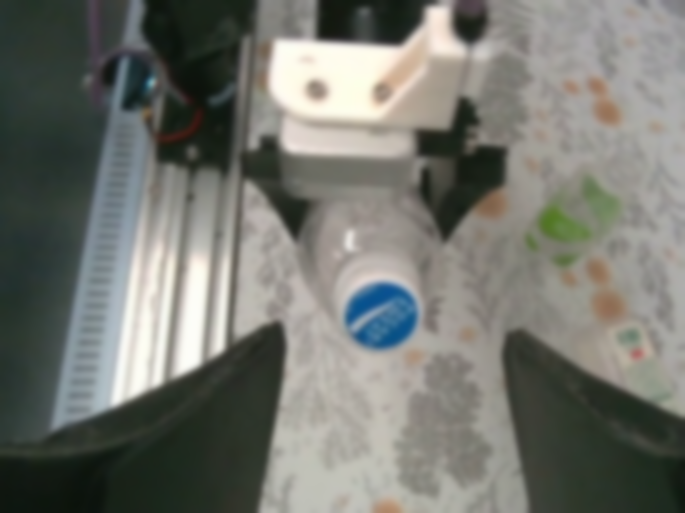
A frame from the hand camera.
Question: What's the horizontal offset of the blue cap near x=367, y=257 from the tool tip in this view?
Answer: Roughly 10 millimeters to the left for the blue cap near x=367, y=257.

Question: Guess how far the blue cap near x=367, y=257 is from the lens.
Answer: Roughly 191 millimeters.

